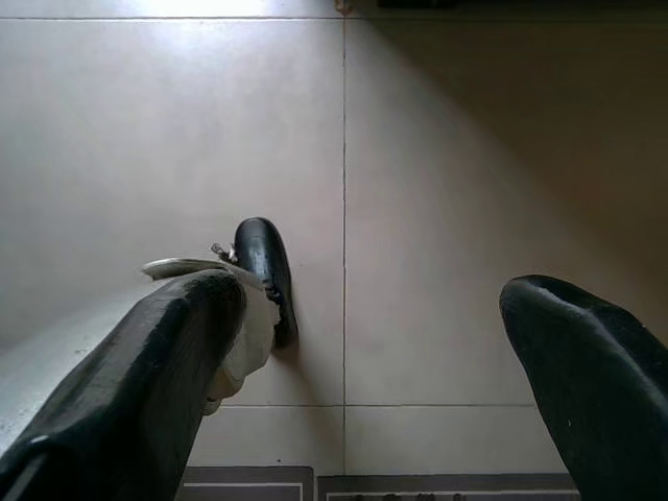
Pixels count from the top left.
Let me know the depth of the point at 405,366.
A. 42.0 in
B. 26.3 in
B. 26.3 in
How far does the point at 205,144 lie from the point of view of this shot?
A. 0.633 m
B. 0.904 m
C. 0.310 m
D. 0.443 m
A. 0.633 m
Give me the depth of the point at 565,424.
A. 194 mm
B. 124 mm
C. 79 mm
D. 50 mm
C. 79 mm
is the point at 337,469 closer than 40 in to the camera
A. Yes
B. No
A. Yes
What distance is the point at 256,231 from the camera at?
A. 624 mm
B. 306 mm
A. 624 mm
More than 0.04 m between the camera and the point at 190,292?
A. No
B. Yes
B. Yes
